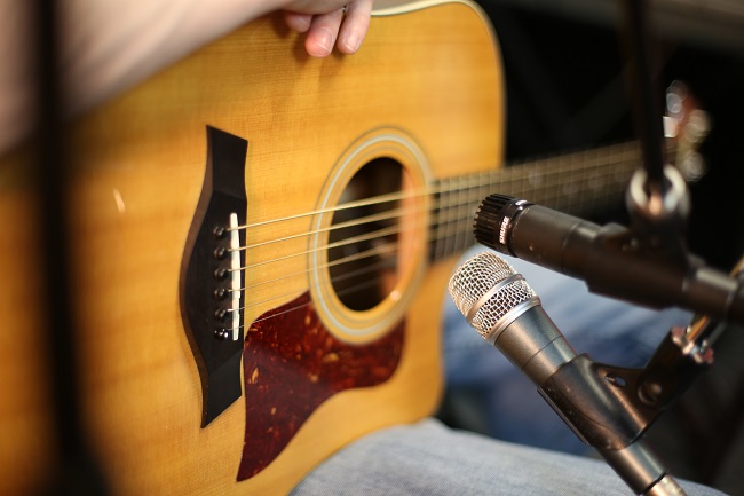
<question>Range to the spot at pixel column 103, row 166?
(A) 59.6 cm
(B) 380.1 cm
(C) 110.6 cm
(D) 205.0 cm</question>
<answer>A</answer>
<question>What distance separates the guitar neck located at column 536, row 187 from the second microphone located at column 604, row 259?
(A) 17.3 cm
(B) 37.0 cm</question>
<answer>B</answer>
<question>Need depth of the guitar neck from the camera.
(A) 22.9 cm
(B) 91.5 cm
(C) 45.7 cm
(D) 182.9 cm</question>
<answer>B</answer>
<question>Estimate the camera's range to the second microphone located at column 604, row 259.
(A) 17.5 cm
(B) 55.0 cm
(C) 25.6 cm
(D) 37.5 cm</question>
<answer>B</answer>
<question>Can you tell how far the guitar bridge is from the camera?
(A) 40.9 cm
(B) 16.6 cm
(C) 64.3 cm
(D) 26.0 cm</question>
<answer>C</answer>
<question>is the tortoiseshell pickguard nearer to camera compared to the spot at pixel column 7, row 143
(A) Yes
(B) No</question>
<answer>B</answer>
<question>I'd like the distance from the camera to the spot at pixel column 107, row 206.
(A) 155.1 cm
(B) 249.8 cm
(C) 96.4 cm
(D) 59.8 cm</question>
<answer>D</answer>
